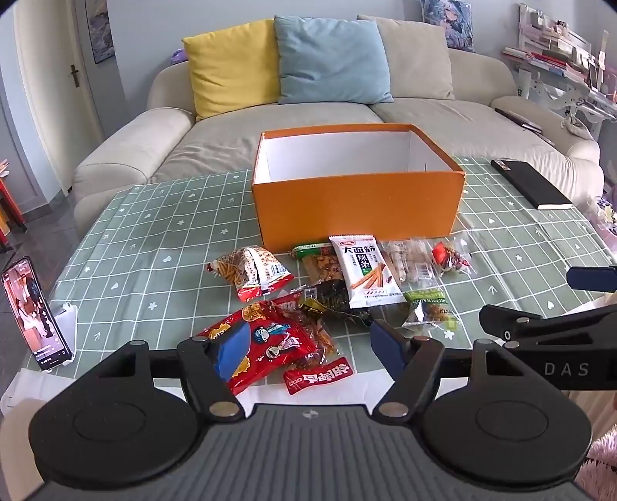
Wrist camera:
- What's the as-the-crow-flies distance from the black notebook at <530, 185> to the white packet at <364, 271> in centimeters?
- 51.7 centimeters
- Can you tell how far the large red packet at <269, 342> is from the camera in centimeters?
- 28.4 centimeters
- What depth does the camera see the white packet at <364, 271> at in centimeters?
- 33.3 centimeters
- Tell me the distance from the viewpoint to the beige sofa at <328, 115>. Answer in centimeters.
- 85.9 centimeters
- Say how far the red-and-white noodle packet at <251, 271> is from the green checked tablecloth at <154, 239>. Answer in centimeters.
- 25.5 centimeters
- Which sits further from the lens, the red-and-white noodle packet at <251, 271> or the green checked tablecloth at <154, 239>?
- the green checked tablecloth
